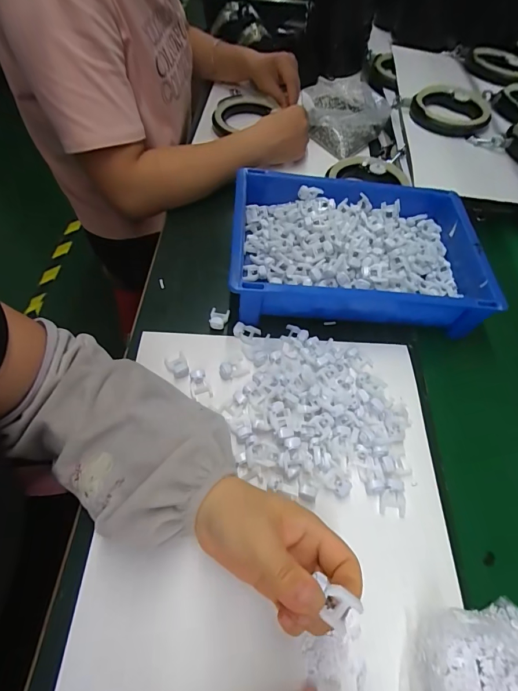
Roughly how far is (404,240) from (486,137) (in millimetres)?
291

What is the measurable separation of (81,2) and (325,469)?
1.858 feet

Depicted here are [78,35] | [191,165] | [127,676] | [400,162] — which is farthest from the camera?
[400,162]

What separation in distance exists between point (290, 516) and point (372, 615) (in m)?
0.12

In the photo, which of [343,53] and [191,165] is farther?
[343,53]

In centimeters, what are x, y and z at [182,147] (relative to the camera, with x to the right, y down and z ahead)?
(-10.6, -27.6, 50.1)

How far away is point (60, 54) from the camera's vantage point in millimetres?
405

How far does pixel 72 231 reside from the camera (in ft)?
4.77

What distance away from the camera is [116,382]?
31.2cm

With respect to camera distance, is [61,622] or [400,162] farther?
[400,162]

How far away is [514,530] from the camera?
0.38m

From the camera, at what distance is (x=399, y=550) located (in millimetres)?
307

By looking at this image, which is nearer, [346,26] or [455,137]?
[455,137]

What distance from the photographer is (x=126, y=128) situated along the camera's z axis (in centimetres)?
44.7

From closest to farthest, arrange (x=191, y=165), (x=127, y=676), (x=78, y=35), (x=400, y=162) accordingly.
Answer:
1. (x=127, y=676)
2. (x=78, y=35)
3. (x=191, y=165)
4. (x=400, y=162)

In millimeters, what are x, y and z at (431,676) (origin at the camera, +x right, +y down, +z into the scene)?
(119, 228, 247)

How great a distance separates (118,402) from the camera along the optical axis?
0.977ft

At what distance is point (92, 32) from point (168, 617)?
604 millimetres

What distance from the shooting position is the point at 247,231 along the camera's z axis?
0.48 meters

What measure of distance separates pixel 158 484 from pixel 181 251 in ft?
1.20

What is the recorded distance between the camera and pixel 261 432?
13.72 inches

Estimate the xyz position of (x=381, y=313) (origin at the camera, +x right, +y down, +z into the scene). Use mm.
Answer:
(141, -36, 414)

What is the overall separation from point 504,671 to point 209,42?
0.98 m
